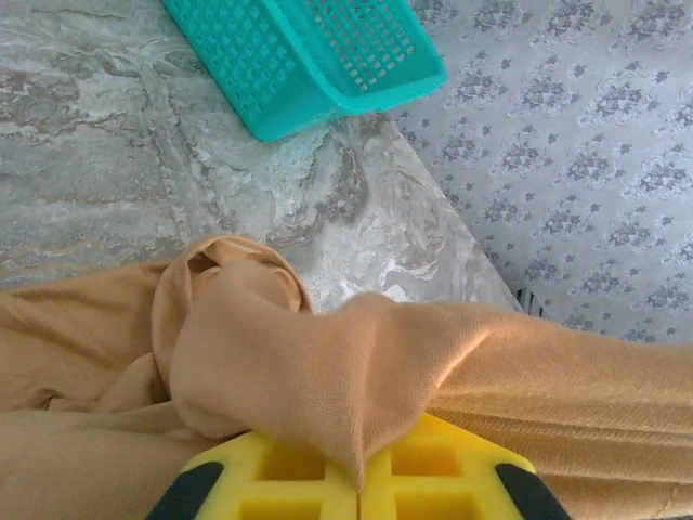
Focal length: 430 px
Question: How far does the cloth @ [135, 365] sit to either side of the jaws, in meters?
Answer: Left 0.108 meters

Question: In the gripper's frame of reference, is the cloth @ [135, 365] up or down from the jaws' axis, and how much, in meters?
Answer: Down 0.064 meters

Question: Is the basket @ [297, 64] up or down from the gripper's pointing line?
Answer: Up

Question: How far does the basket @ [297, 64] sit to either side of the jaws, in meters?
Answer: Left 0.041 meters

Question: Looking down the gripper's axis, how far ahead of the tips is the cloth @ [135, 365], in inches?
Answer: Around 3.7 inches

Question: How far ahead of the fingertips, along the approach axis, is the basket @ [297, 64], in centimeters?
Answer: Around 24.9 centimeters

